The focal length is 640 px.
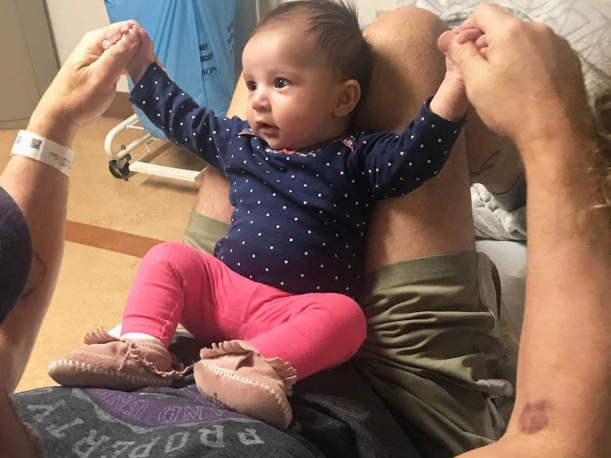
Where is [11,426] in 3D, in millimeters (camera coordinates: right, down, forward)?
(-270, 182, 578)

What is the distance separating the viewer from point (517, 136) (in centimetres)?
67

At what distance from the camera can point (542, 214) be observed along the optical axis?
0.64 meters

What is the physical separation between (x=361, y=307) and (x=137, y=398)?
345 mm

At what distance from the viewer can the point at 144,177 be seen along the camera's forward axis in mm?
2348

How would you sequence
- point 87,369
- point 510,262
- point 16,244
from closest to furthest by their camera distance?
point 16,244, point 87,369, point 510,262

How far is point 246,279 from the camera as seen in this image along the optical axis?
37.4 inches

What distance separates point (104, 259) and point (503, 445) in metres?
1.56

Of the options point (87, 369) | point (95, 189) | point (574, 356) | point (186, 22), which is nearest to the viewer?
point (574, 356)

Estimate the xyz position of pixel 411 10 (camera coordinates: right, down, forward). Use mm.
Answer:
(165, -342, 1003)

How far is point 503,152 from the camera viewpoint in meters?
1.07

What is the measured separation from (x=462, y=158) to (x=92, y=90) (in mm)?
562

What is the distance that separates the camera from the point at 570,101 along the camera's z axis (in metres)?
0.66

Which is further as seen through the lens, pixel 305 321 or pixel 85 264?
pixel 85 264

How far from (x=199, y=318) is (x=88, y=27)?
206 cm

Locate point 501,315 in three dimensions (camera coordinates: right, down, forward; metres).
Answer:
(0.33, 0.15, 1.10)

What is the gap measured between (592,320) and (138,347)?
52 centimetres

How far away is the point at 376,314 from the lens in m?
0.90

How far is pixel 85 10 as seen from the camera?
101 inches

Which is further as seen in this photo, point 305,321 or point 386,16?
point 386,16

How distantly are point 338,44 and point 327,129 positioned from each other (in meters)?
0.13

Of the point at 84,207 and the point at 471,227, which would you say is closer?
the point at 471,227

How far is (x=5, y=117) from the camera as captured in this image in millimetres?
2680
